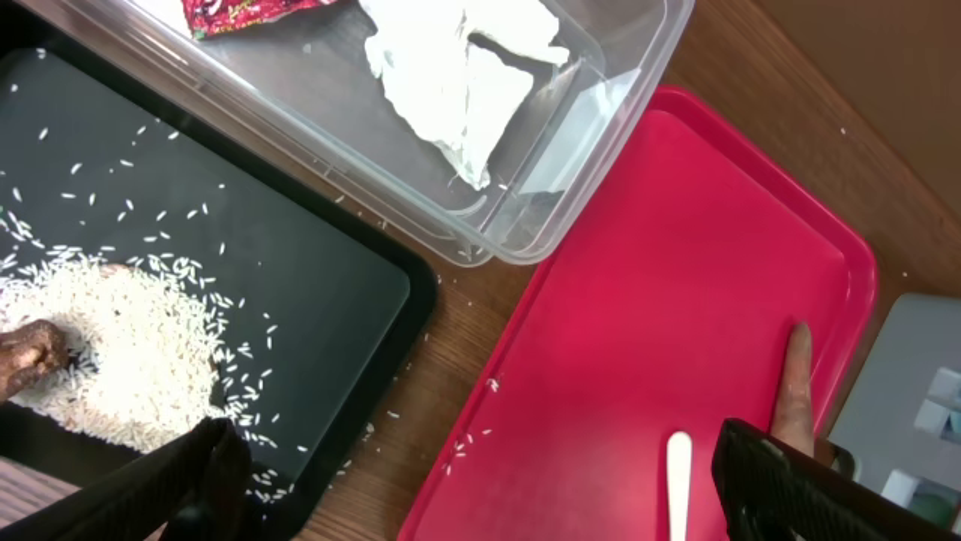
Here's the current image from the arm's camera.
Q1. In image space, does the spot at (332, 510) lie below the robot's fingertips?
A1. Yes.

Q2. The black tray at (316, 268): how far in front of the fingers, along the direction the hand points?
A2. Roughly 7.8 in.

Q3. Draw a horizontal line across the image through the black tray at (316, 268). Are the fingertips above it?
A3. No.

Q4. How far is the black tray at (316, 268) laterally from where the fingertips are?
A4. Left 4.0 in.

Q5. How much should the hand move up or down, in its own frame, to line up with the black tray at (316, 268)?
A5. Down 2.3 in.

